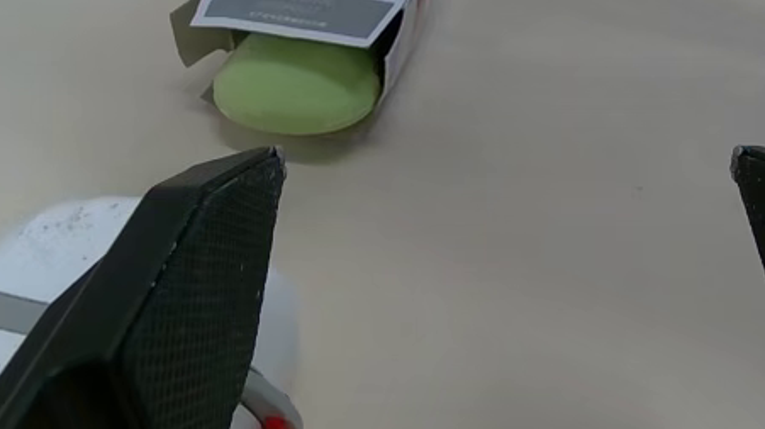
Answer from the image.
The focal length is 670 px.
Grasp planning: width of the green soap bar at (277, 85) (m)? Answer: Close to 0.029 meters.
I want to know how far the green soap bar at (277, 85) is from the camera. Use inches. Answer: I'd estimate 7.8 inches.
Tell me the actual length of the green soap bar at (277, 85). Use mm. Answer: Approximately 49 millimeters.
